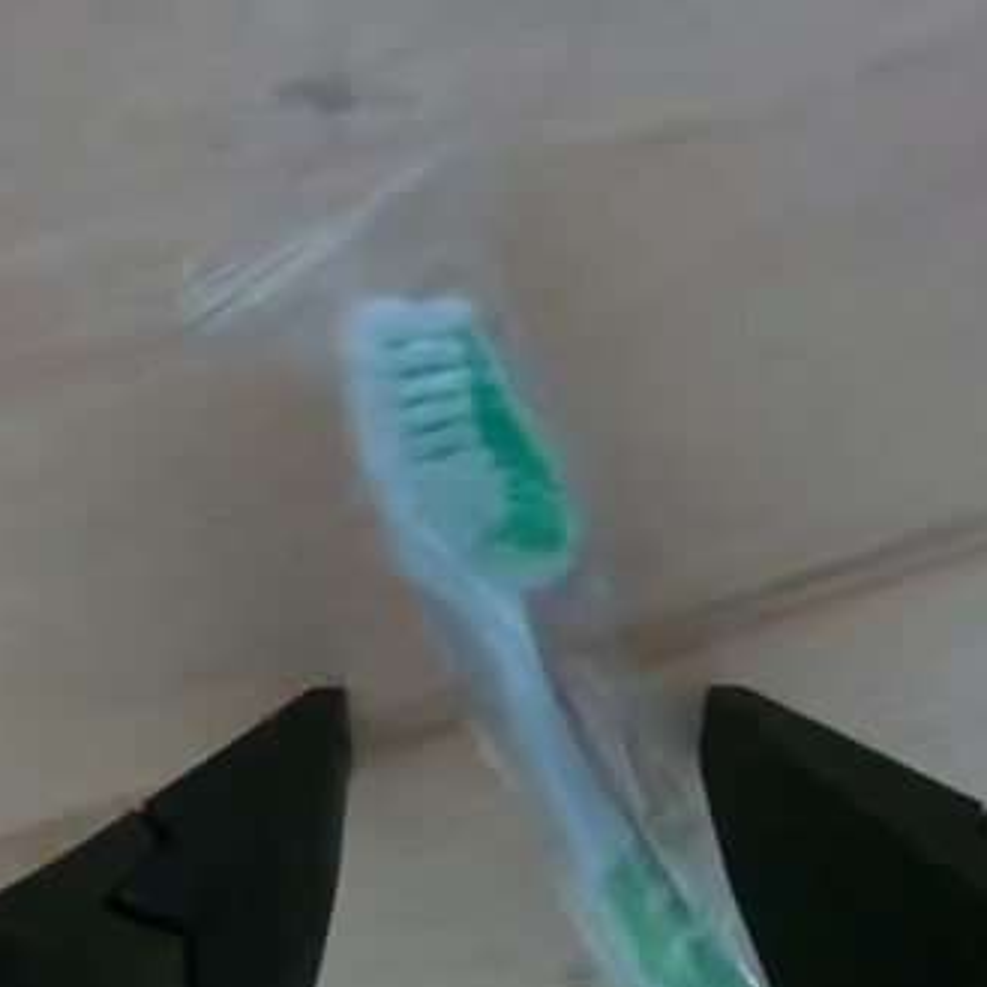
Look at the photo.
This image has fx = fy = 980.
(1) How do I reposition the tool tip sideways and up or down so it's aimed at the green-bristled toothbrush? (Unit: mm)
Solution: The end effector points straight at the green-bristled toothbrush after shifting 8 mm left and 30 mm up.
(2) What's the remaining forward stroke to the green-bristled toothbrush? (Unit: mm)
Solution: Ignoring sideways offset, the green-bristled toothbrush is ahead of the fingertips along the gripper's axis by 7 mm.
